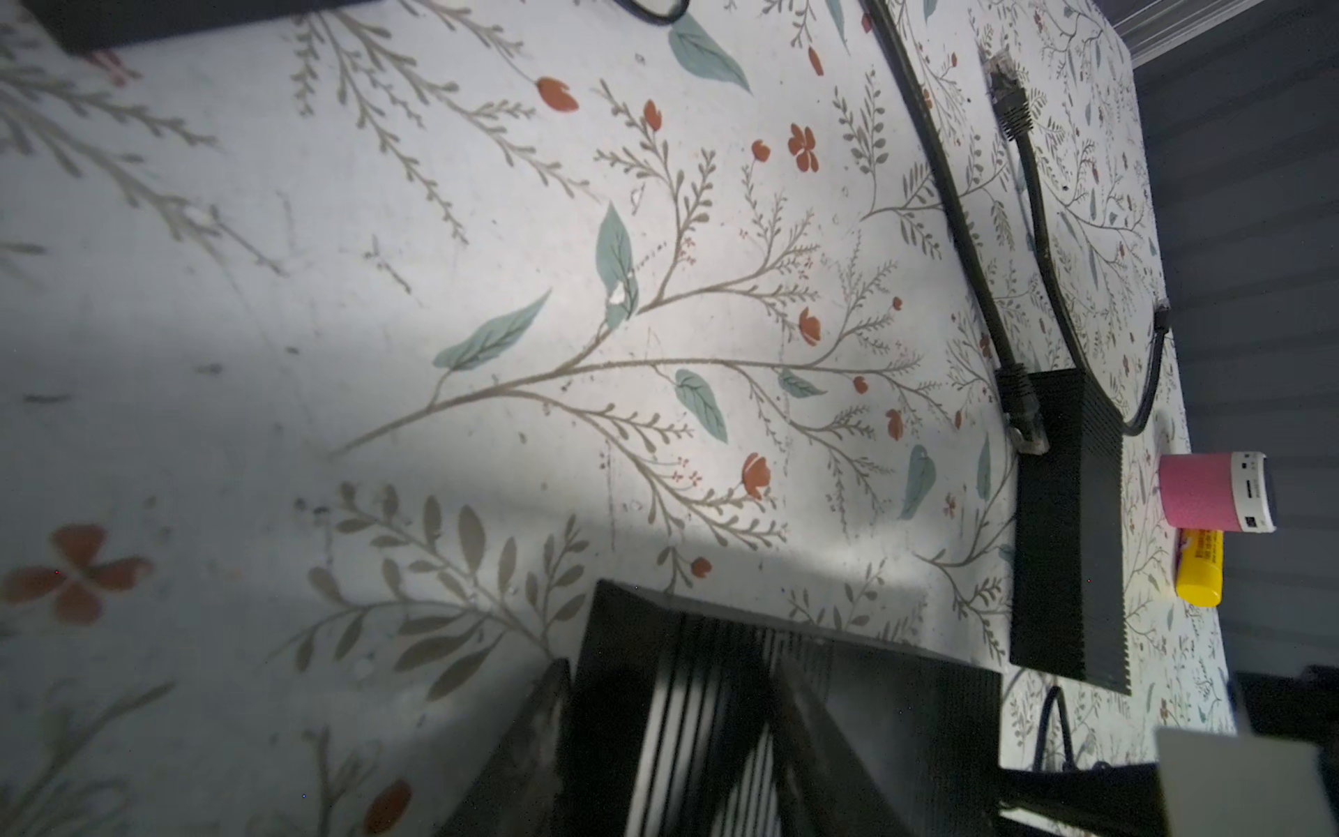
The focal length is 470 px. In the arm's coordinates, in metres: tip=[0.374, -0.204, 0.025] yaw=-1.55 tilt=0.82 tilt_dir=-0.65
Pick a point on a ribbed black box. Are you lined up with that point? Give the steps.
Ribbed black box: pixel (1067, 632)
Going straight down, the gripper lands at: (665, 690)
Offset right in the image ≈ 0.211 m
Offset up in the image ≈ -0.020 m (measured in the arm's xy plane; from this camera angle, the point appears above the landing spot)
Image right, in the arm's axes = (cos(yaw), sin(yaw)) = (cos(-1.55), sin(-1.55)) = (0.021, -1.000)
Image up, in the arm's axes = (-sin(yaw), cos(yaw)) = (1.000, 0.021)
Move = offset right × image right + offset up × image up = 0.211 × (0.021, -1.000) + (-0.020) × (1.000, 0.021) = (-0.016, -0.211) m
Goal = tip + move = (0.374, -0.204) + (-0.016, -0.211) = (0.358, -0.415) m
Length of the move = √((-0.016)² + (-0.211)²) = 0.212 m
Lined up (within 0.02 m)? 0.212 ≥ 0.02, so no
